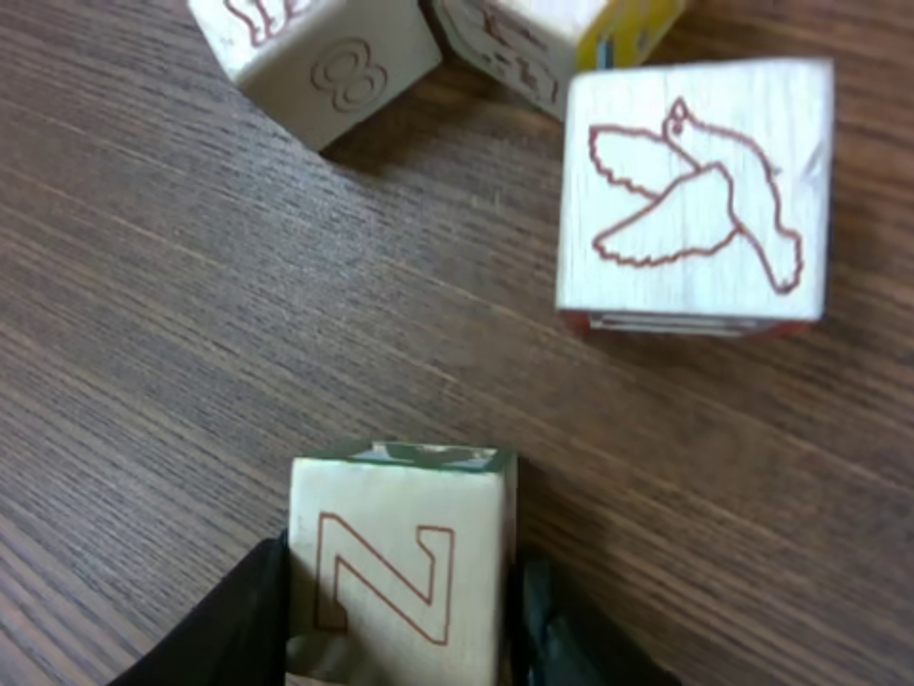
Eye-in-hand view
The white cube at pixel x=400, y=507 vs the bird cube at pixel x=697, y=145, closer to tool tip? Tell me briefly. It's the white cube that's closer.
